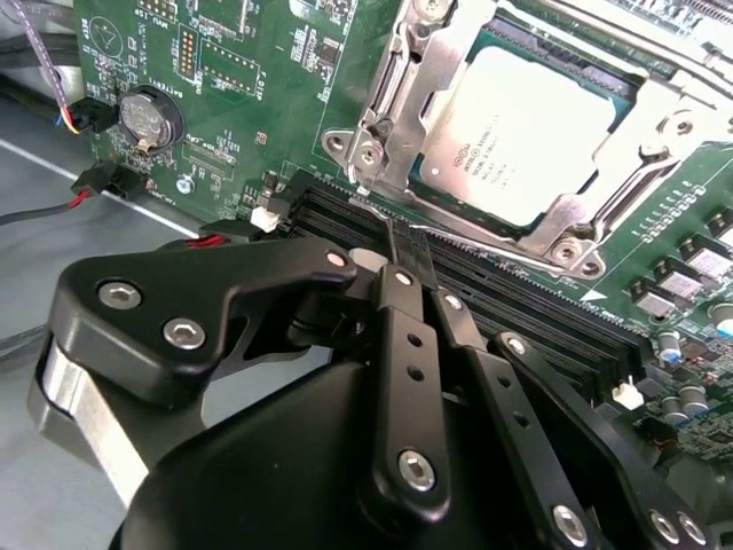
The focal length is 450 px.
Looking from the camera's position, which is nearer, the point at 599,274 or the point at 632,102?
the point at 632,102

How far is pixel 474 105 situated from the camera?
0.393 ft

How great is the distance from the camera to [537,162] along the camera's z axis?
0.125 m

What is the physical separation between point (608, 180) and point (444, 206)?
47mm

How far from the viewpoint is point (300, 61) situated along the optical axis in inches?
5.29

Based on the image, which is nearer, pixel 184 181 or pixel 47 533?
pixel 47 533

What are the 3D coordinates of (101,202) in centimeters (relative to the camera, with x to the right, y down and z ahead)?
(-10.8, -2.9, 18.4)

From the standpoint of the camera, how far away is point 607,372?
0.167m

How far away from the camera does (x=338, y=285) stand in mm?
111

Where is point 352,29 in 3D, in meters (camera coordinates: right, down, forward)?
(-0.004, -0.067, 0.124)

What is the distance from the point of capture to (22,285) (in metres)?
0.155

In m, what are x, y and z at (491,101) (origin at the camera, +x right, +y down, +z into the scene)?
(0.033, -0.045, 0.118)

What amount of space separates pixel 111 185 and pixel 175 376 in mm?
144

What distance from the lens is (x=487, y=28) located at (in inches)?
4.30

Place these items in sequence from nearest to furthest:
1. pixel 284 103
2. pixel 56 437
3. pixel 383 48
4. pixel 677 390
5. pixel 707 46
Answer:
pixel 56 437, pixel 707 46, pixel 383 48, pixel 284 103, pixel 677 390

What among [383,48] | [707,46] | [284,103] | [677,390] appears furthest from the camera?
[677,390]

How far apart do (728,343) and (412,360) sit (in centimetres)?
13.2

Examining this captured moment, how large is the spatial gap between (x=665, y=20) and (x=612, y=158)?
33mm

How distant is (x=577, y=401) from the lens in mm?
106

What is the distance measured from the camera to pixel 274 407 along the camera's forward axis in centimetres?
7.3

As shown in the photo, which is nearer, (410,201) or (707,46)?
(707,46)

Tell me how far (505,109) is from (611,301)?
0.268ft

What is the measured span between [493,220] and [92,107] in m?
0.148
